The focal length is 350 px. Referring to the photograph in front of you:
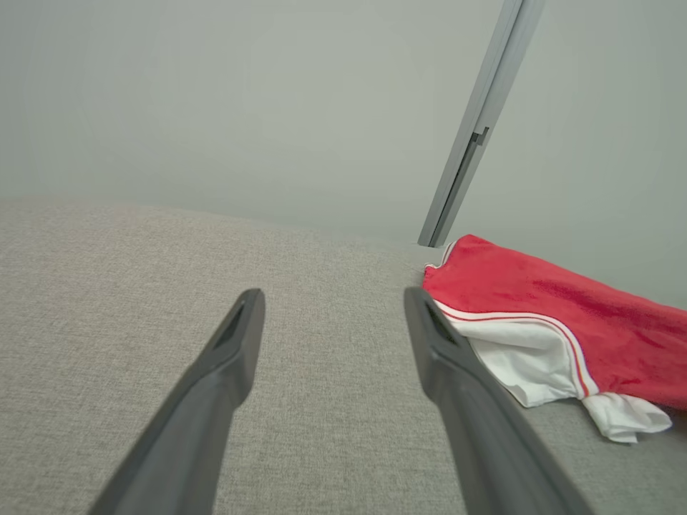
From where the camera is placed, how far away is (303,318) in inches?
10.79

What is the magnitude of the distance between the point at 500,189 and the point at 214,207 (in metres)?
0.595

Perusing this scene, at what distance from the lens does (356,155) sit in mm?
689

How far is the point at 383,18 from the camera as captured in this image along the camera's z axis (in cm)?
58.2

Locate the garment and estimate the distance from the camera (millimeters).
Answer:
(600,336), 259 millimeters

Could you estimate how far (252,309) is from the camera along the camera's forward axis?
93 millimetres

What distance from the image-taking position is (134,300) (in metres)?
0.257

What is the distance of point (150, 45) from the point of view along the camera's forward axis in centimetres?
58.0

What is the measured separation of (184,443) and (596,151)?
34.95 inches

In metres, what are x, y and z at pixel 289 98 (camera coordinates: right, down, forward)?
(-0.095, -0.280, 0.633)

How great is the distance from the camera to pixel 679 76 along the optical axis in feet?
2.125

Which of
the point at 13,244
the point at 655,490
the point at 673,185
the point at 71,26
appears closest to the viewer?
the point at 655,490

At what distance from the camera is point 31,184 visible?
67.5 cm

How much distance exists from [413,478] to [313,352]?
0.100m

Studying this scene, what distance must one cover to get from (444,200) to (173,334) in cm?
63.7

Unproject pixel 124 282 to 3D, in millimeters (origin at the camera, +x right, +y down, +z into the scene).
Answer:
(-172, 20, 273)

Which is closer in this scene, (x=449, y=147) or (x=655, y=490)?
(x=655, y=490)

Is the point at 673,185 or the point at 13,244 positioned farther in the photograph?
the point at 673,185
